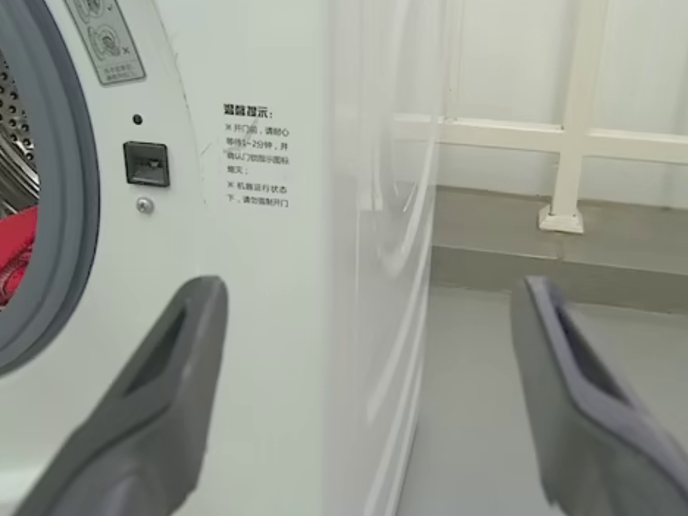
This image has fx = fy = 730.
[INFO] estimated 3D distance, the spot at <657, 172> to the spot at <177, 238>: 1026 mm
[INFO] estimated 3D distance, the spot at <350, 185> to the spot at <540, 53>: 819 mm
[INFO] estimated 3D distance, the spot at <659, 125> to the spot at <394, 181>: 795 mm
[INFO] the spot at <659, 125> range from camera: 1087 mm
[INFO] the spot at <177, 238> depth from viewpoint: 354 mm
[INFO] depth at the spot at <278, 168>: 303 mm
